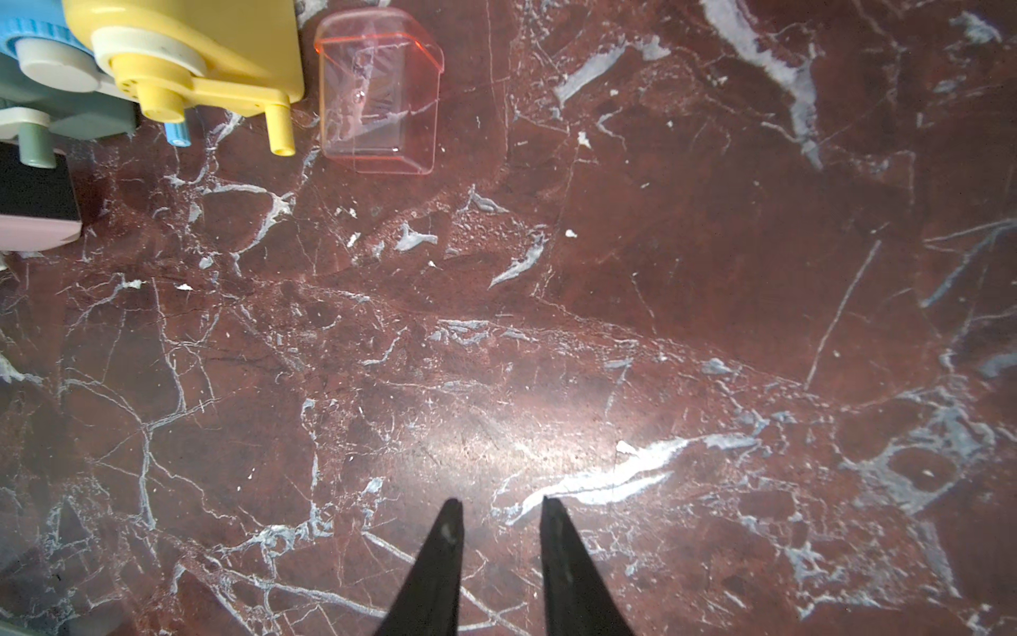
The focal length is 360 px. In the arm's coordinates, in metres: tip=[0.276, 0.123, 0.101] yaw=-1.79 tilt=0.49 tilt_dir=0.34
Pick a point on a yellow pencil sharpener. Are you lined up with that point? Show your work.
Yellow pencil sharpener: pixel (188, 48)
Spot straight below the gripper: (550, 408)
Gap right in the image ≈ -0.143 m
Gap up in the image ≈ 0.150 m
Image right, in the arm's axes = (cos(yaw), sin(yaw)) = (cos(-1.79), sin(-1.79)) = (-0.217, -0.976)
Image up, in the arm's axes = (-sin(yaw), cos(yaw)) = (0.976, -0.217)
Move = gap right × image right + gap up × image up = -0.143 × (-0.217, -0.976) + 0.150 × (0.976, -0.217) = (0.177, 0.107) m
New position = tip + move = (0.276, 0.123) + (0.177, 0.107) = (0.453, 0.230) m
Distance to move = √(0.177² + 0.107²) = 0.207 m
Lined up (within 0.02 m)? 0.207 ≥ 0.02, so no
